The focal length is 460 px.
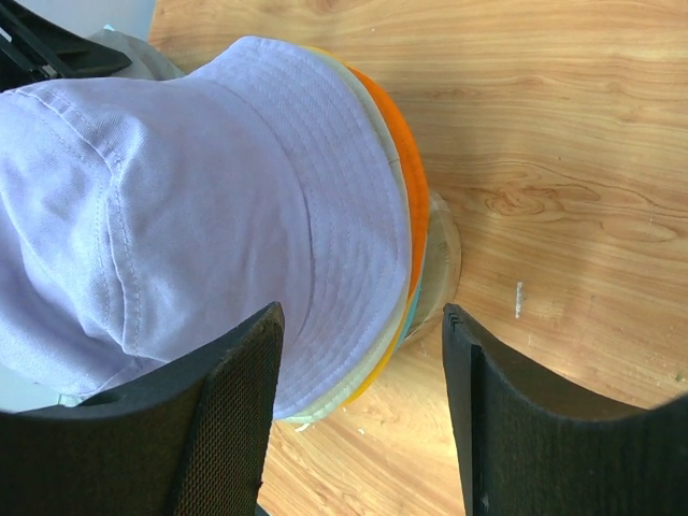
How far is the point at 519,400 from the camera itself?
0.228 feet

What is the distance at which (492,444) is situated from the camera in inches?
3.20

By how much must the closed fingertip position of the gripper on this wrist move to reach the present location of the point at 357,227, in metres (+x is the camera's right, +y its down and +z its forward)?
(0.000, -0.033, 0.075)

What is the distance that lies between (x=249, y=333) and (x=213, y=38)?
0.642m

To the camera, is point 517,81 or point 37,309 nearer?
point 37,309

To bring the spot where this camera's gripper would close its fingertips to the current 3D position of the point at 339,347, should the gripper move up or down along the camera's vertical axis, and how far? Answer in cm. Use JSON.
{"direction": "down", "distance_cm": 3.0}

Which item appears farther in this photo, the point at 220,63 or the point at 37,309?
the point at 220,63

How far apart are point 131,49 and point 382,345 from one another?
0.431 meters

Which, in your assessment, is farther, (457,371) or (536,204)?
(536,204)

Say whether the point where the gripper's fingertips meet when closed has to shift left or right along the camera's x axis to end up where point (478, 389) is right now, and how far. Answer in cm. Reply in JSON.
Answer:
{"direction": "right", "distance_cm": 2.1}

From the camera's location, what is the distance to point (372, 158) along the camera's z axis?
232mm

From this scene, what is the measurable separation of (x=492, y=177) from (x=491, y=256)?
6.1 centimetres

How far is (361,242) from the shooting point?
22.6cm

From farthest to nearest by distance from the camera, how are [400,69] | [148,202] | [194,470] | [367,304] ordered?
[400,69]
[367,304]
[148,202]
[194,470]

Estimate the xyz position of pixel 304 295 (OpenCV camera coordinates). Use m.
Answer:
(-0.018, 0.018, 0.223)

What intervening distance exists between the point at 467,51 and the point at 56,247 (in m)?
0.330

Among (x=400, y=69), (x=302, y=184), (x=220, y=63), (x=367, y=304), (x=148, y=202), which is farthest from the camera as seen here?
(x=400, y=69)

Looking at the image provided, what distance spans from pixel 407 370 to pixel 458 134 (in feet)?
0.657

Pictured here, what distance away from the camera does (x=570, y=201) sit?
308 millimetres

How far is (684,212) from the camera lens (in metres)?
0.262

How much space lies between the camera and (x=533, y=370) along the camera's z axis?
89 millimetres

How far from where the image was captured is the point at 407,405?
38.2 centimetres

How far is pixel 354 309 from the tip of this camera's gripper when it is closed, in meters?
0.093

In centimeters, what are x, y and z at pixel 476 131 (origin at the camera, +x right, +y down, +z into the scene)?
(10.7, -10.1, 36.2)

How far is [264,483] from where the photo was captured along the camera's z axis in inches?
19.37

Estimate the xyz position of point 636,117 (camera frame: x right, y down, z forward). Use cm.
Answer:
(19.1, -9.2, 28.4)

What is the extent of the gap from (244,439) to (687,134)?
0.997ft
